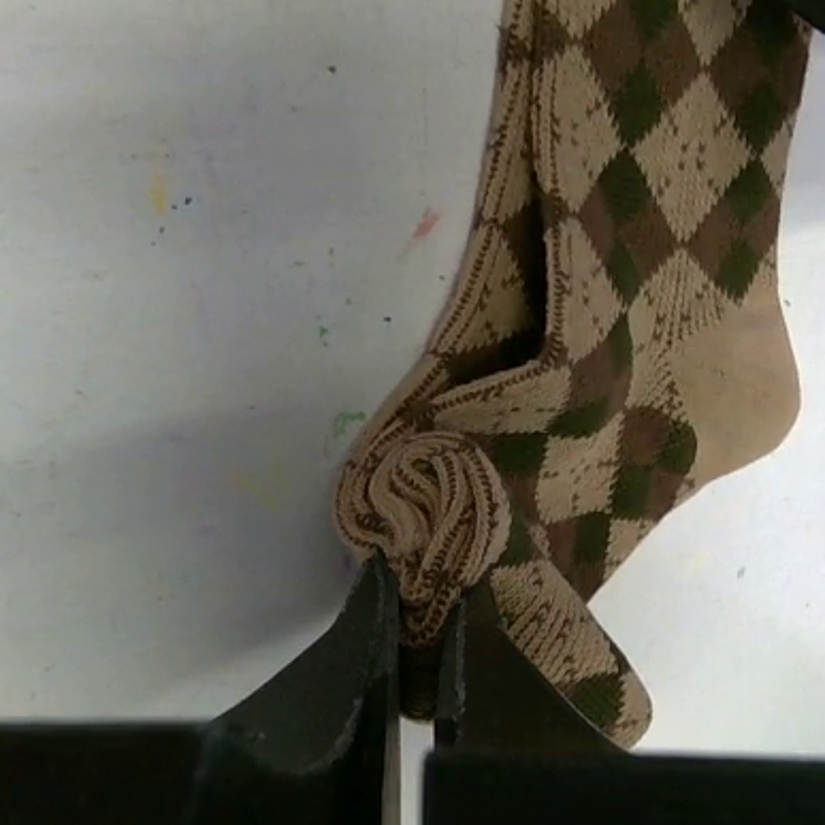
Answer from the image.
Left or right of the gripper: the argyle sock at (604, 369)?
right
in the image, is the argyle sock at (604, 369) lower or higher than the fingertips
higher
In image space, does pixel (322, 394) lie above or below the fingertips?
above
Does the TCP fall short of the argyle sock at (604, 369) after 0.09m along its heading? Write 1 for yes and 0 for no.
0
